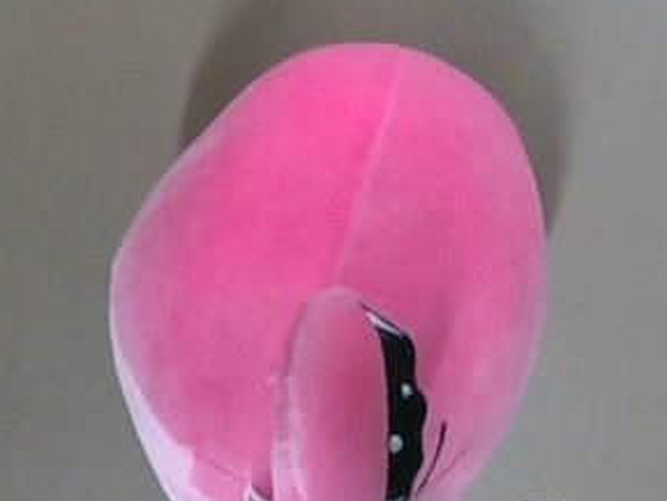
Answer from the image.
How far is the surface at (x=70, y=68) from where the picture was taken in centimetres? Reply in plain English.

Somewhere near 36.8 cm.

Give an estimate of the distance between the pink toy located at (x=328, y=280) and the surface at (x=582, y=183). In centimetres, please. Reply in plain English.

Just about 14.8 cm.

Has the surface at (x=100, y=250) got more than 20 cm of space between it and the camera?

yes

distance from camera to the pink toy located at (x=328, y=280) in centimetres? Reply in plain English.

About 23.7 cm from the camera.

